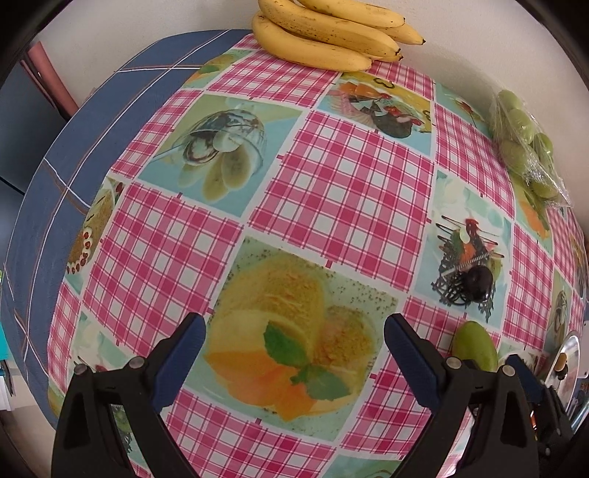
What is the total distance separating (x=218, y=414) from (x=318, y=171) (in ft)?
0.632

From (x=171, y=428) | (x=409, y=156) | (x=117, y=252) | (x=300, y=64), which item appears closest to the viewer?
(x=171, y=428)

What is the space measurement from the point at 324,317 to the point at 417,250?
0.085 metres

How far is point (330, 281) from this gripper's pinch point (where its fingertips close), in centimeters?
3.2

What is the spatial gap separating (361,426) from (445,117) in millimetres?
328

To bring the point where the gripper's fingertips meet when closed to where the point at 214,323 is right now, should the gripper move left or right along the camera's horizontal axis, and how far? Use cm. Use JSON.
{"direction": "left", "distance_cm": 5.1}

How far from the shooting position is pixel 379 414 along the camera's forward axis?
122 millimetres

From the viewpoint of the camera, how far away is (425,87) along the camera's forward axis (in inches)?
8.09

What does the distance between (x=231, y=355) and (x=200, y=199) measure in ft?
0.373

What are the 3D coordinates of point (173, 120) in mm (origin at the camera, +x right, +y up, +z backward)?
(-124, 137, -179)

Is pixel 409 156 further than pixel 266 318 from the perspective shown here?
Yes

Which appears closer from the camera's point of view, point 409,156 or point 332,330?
point 332,330

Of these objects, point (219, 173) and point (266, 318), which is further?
point (219, 173)

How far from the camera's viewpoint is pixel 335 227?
6.05 inches

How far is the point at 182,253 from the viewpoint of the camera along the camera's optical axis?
148mm

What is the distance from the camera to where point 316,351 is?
0.134 meters

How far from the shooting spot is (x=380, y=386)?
0.128 m

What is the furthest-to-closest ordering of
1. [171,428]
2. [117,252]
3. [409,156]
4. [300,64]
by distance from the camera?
[300,64]
[409,156]
[117,252]
[171,428]

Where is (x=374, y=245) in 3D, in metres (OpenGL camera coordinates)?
(0.057, 0.005, -0.151)

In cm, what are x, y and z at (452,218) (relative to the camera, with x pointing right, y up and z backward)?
(13.6, 2.9, -15.7)

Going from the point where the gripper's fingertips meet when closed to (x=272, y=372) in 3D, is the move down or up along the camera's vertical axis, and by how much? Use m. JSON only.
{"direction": "down", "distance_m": 0.042}

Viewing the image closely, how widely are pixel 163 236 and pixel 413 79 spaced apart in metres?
0.350

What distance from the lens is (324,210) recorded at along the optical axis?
0.514 feet

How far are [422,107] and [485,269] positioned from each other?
19.4cm

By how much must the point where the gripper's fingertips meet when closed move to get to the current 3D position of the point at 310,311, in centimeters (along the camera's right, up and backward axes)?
(1.1, -0.2, -1.0)

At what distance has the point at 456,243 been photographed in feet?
0.501

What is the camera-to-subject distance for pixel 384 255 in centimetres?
15.0
